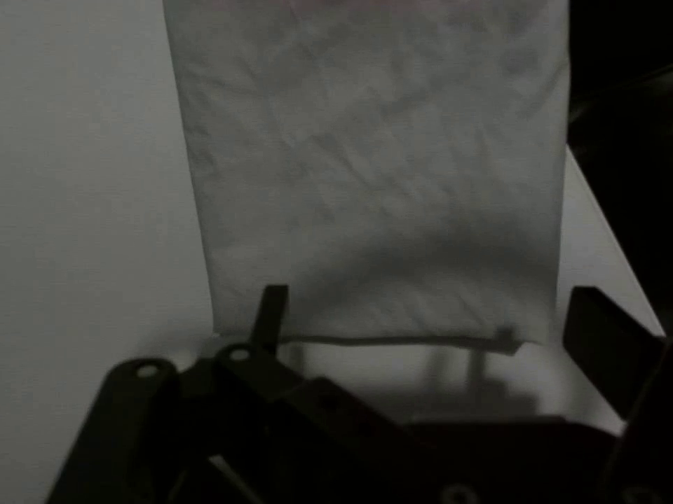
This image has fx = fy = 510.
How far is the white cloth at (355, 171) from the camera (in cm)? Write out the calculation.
Real span ≈ 17.6 cm
Edge pixels: (191, 171), (562, 171)
Span in the image = 562 − 191 = 371 px
Depth = focal length × real span / span in the image = 510 × 17.6 / 371 = 24.2 cm
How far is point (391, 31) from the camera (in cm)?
21.8
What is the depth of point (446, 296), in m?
0.25
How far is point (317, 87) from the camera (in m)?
0.24
